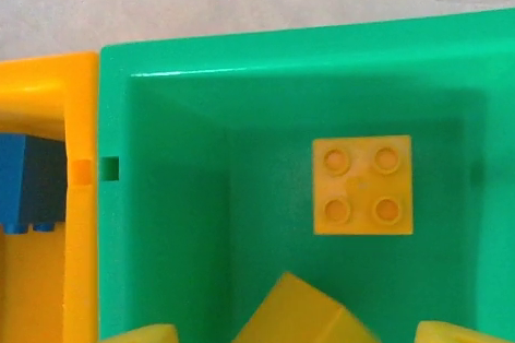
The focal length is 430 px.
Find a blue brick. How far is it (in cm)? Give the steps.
Pixel: (13, 187)
Edge pixels: (10, 233), (15, 134)
Apparent span = sqrt((15 - 10)^2 + (233 - 134)^2) = 99 px
Actual span ≈ 4.2 cm
Depth = focal length * actual span / apparent span = 430 * 4.2 / 99 = 18.2 cm
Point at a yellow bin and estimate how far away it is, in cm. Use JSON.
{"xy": [21, 292], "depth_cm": 21.1}
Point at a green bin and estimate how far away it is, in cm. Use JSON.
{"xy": [212, 121], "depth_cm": 16.7}
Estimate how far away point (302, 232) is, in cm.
18.1
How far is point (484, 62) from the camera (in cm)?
10.3
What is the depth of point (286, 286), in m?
0.15
